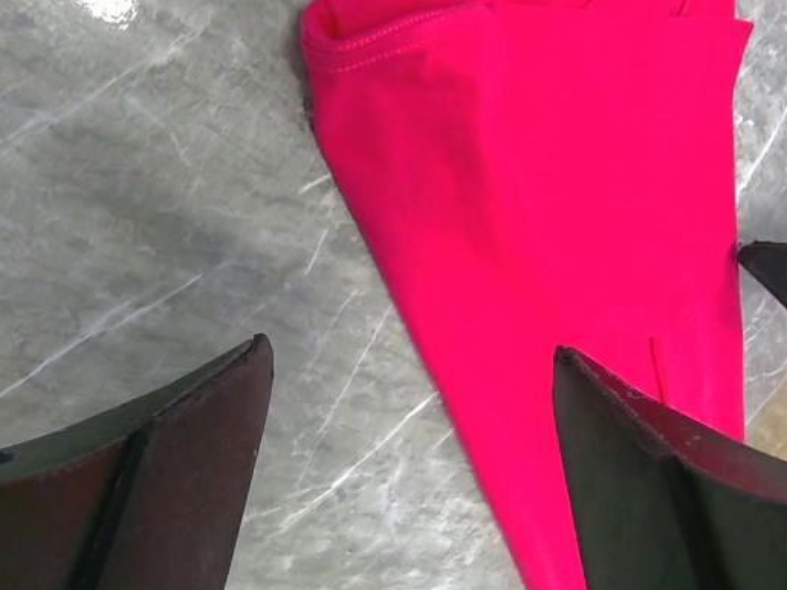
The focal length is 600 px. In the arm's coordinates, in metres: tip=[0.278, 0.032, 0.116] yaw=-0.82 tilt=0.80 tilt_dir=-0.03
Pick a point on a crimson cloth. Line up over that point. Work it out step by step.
Crimson cloth: pixel (523, 129)
Going straight down, the gripper lands at: (260, 252)
Offset right in the image: about 0.125 m
Offset up in the image: about 0.042 m
Image right, in the arm's axes = (cos(yaw), sin(yaw)) = (cos(-0.82), sin(-0.82)) = (0.682, -0.731)
Image up, in the arm's axes = (-sin(yaw), cos(yaw)) = (0.731, 0.682)
Move = offset right * image right + offset up * image up = 0.125 * (0.682, -0.731) + 0.042 * (0.731, 0.682) = (0.116, -0.063) m
Target = tip + move = (0.278, 0.032) + (0.116, -0.063) = (0.394, -0.031) m
Length of the move = sqrt(0.116^2 + (-0.063)^2) = 0.132 m
Lined up already (within 0.02 m)? 0.132 >= 0.02, so no
